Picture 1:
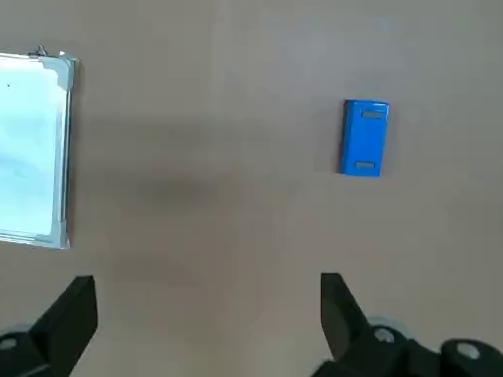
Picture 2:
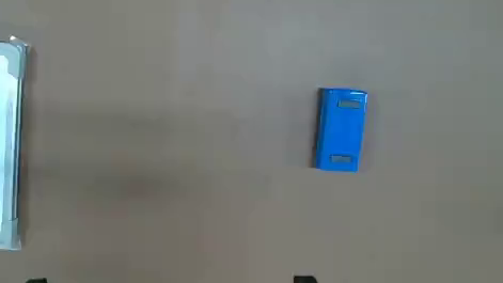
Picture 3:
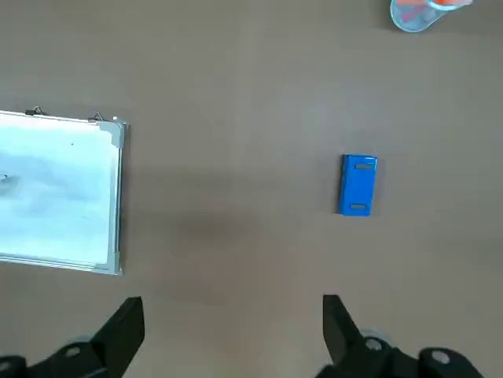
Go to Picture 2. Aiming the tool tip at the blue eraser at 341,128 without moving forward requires 8 in right and 1 in up.
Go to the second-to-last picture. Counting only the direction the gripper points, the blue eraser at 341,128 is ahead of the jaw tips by 15 in.
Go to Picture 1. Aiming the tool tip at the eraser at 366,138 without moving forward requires 8 in right and 1 in up.
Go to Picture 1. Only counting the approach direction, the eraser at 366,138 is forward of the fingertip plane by 15 in.
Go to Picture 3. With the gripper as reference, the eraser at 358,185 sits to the right.
